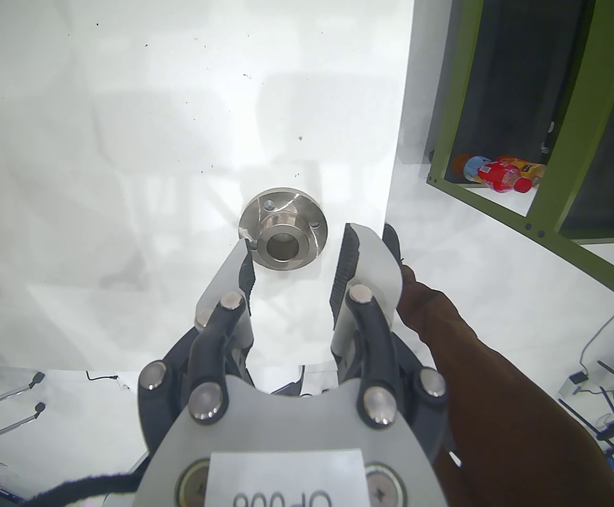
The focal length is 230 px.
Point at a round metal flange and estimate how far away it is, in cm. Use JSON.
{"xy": [283, 229], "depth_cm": 13.1}
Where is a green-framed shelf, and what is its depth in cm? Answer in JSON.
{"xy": [446, 119], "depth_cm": 55.9}
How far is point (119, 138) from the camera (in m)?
0.126
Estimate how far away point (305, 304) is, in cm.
19.1
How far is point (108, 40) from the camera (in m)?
0.102
